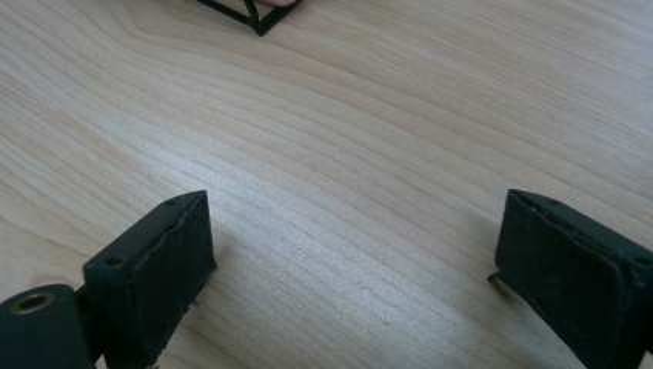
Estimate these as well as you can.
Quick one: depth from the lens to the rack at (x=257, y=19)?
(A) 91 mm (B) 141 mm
B
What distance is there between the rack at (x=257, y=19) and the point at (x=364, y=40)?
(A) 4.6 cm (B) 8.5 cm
A
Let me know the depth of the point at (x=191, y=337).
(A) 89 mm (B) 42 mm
A
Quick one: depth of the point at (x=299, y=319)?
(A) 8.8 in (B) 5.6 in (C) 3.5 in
C
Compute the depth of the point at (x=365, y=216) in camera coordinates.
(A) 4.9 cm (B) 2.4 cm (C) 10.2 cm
C
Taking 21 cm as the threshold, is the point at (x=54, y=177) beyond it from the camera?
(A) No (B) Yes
A
